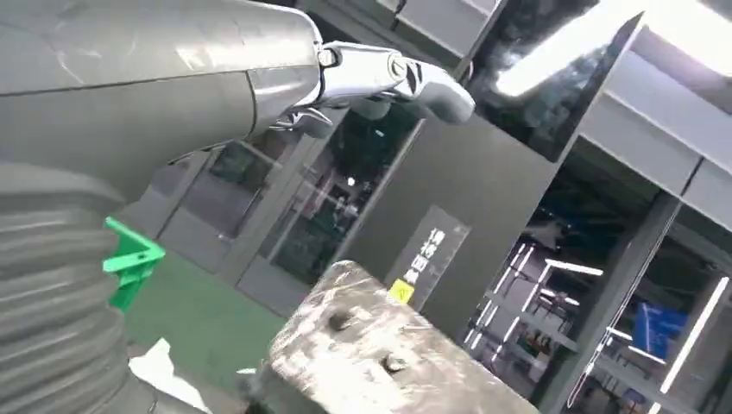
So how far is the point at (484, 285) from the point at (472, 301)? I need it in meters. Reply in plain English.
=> Going straight from the point at (484, 285) to the point at (472, 301) covers 0.019 meters.
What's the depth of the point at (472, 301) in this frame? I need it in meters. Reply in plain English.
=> Measured from the camera, the point at (472, 301) is 0.345 meters away.
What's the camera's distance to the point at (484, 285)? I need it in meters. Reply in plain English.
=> In camera coordinates, the point at (484, 285) has a depth of 0.347 meters.
